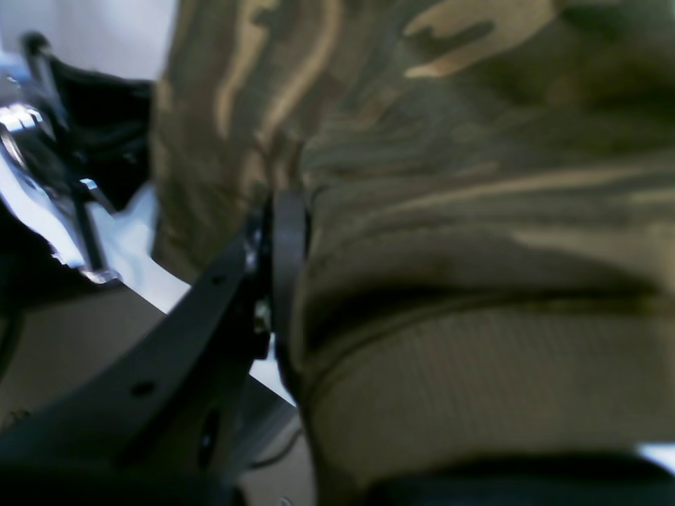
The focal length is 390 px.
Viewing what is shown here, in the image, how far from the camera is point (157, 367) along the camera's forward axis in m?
0.059

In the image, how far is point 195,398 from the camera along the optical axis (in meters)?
0.062

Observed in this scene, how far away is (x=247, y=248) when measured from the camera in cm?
9.3

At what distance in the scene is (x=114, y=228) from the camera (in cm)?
29.3

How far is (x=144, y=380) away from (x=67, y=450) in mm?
14

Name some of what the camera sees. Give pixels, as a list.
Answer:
- tan ribbed band (486, 379)

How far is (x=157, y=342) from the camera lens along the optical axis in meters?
0.065

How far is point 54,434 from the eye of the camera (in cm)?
4.6

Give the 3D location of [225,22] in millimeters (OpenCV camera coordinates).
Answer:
(-61, -125, 204)

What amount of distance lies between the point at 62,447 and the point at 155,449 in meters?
0.011

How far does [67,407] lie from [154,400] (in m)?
0.012

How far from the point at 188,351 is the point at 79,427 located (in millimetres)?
19

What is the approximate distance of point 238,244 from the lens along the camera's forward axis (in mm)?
94

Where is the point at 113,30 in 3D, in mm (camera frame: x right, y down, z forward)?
(-164, -164, 268)

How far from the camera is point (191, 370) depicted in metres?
0.059
